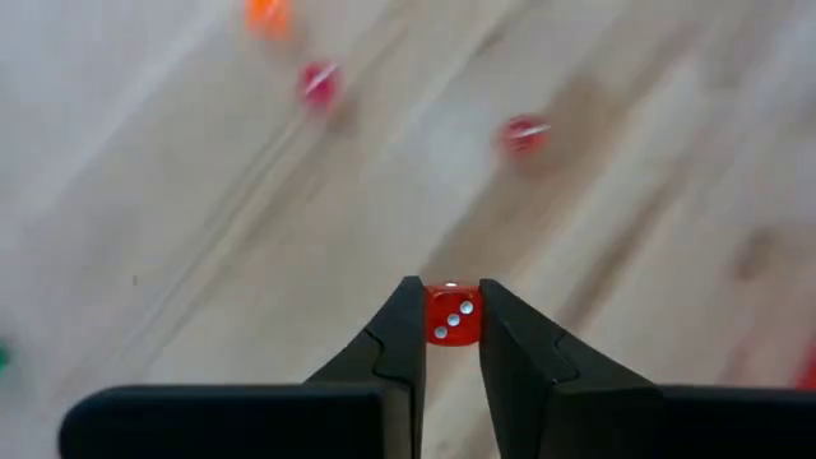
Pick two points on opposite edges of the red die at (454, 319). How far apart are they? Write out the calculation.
True size ≈ 1.5 cm
Endpoints: (454, 283), (454, 346)
Size in pixels = 346 - 283 = 63 px
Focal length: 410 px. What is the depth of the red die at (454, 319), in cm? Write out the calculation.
Distance = focal length * true size / size in pixels = 410 * 1.5 / 63 = 9.8 cm
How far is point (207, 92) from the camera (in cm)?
16.6
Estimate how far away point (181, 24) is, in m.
0.162
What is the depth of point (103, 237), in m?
0.160
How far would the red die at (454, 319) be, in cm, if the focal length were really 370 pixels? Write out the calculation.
Distance = focal length * true size / size in pixels = 370 * 1.5 / 63 = 8.8 cm
